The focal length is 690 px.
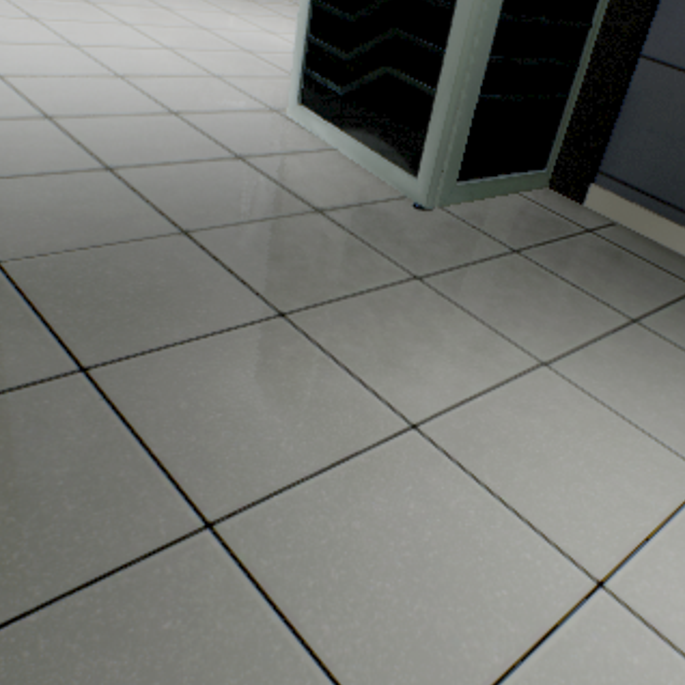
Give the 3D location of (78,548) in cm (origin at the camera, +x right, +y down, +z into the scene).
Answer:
(-41, 32, 116)

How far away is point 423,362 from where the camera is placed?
173 centimetres

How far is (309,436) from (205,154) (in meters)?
1.58

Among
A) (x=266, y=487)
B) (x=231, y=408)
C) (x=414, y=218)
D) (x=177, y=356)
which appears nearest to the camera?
(x=266, y=487)

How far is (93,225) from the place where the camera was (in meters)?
2.06

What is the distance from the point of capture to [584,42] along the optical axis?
270 centimetres

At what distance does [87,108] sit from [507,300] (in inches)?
73.9

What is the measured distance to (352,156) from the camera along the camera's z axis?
9.38 ft

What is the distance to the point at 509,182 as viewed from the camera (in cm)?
283

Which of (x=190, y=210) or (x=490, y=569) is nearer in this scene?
(x=490, y=569)

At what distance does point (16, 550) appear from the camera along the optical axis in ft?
3.76

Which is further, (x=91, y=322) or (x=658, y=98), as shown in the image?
(x=658, y=98)

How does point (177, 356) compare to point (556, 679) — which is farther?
point (177, 356)

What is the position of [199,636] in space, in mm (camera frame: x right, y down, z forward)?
(-203, 431, 1061)

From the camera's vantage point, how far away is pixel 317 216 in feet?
7.77

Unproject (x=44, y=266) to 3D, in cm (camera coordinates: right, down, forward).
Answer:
(-74, -20, 184)

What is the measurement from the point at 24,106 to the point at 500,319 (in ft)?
6.60

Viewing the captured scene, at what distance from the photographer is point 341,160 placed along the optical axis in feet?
9.43

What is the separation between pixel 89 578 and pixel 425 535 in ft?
1.83

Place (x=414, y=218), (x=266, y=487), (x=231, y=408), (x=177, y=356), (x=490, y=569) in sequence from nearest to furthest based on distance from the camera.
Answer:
(x=490, y=569)
(x=266, y=487)
(x=231, y=408)
(x=177, y=356)
(x=414, y=218)

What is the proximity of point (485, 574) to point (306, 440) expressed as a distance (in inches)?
17.6

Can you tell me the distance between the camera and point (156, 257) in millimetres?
1965

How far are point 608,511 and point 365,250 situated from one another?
1.15 metres
